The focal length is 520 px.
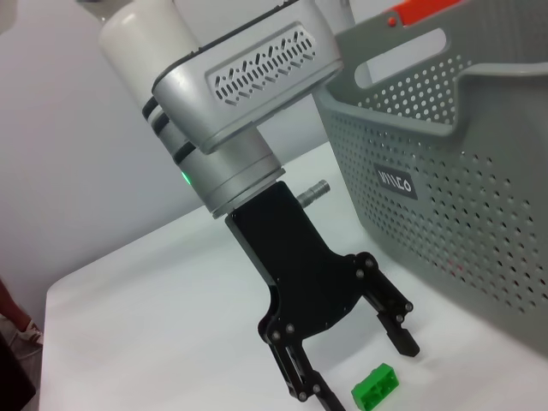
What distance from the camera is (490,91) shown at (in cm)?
24.1

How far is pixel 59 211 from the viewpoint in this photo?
31.45 inches

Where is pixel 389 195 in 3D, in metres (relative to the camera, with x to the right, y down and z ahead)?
(0.087, -0.010, 0.411)

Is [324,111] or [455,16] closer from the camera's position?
[324,111]

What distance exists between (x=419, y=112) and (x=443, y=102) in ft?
0.097

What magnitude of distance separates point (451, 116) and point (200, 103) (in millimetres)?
396

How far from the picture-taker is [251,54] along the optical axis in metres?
0.275

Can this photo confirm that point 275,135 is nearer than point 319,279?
No

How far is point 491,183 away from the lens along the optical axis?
0.924 feet

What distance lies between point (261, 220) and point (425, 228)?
129 millimetres

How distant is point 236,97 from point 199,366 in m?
0.277

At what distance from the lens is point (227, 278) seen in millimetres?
584

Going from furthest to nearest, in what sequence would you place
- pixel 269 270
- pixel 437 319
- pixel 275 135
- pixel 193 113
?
pixel 275 135
pixel 437 319
pixel 269 270
pixel 193 113

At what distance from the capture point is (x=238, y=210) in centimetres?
32.8

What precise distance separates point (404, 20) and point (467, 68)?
0.325 m

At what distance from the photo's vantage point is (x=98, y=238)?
82.6 centimetres

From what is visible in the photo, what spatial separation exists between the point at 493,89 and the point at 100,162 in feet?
2.203

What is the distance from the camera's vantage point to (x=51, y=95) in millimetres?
753

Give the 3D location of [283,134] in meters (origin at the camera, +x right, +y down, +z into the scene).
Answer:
(0.007, -0.126, 0.878)

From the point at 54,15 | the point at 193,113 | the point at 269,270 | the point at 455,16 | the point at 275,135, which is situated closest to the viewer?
the point at 193,113

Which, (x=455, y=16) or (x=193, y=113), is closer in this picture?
(x=193, y=113)

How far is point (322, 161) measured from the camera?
0.803 m

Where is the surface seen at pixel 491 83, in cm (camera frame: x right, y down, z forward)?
(9.6, -5.6, 23.7)
